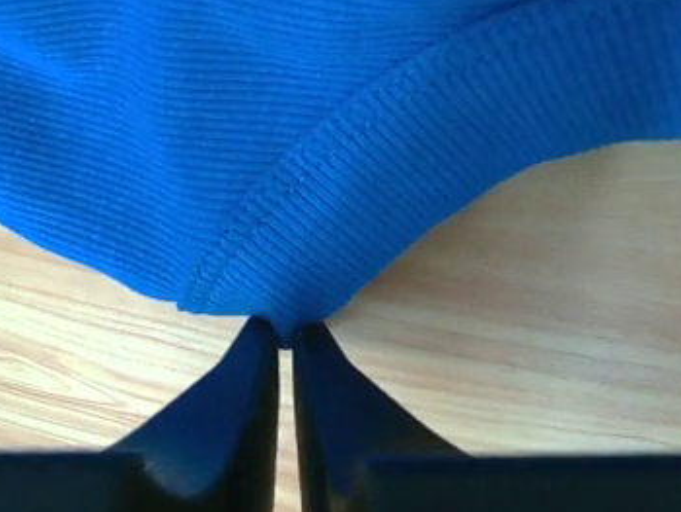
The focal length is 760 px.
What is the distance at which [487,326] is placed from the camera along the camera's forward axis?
0.14 metres

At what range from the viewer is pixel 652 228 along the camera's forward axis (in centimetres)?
11.8

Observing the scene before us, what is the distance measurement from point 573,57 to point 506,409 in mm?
75

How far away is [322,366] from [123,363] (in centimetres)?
8.0

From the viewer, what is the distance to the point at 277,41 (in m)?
0.11

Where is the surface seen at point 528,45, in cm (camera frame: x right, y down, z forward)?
(2.5, -2.8, 10.0)

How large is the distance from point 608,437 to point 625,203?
52 mm

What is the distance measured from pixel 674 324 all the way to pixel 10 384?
157 millimetres

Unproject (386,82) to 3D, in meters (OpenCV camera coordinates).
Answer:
(0.007, -0.025, 0.109)

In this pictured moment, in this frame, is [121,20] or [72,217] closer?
[121,20]

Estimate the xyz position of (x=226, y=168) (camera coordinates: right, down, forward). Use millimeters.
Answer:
(-19, -14, 123)

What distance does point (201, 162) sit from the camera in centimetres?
12.3

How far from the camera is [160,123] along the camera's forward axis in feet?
0.40

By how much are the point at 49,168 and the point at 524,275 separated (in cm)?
8.6

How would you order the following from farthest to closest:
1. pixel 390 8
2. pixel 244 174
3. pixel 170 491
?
1. pixel 244 174
2. pixel 390 8
3. pixel 170 491

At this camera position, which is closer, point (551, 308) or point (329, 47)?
point (329, 47)

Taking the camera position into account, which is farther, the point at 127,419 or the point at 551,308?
the point at 127,419

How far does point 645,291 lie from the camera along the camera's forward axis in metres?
0.12

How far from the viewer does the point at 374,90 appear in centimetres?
11.0

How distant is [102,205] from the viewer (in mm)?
135

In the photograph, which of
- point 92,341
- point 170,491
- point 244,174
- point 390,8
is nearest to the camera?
point 170,491

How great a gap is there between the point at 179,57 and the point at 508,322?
7.3cm

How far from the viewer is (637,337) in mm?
131
